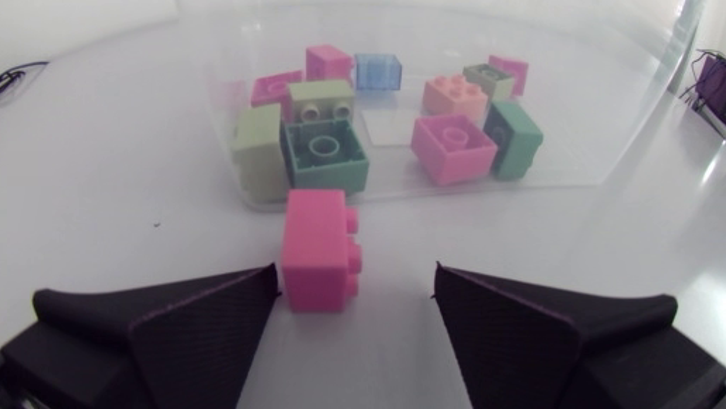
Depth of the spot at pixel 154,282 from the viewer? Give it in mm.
110
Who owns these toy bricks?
I can't tell from the photo.
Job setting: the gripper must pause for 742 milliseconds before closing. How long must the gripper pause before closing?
742 milliseconds.
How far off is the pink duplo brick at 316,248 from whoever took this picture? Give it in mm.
91
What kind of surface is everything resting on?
A smooth, whitish surface.
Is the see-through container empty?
No, it has toy bricks in it.
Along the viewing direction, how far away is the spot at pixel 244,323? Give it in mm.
79
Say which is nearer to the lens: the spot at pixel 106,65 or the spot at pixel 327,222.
spot at pixel 327,222
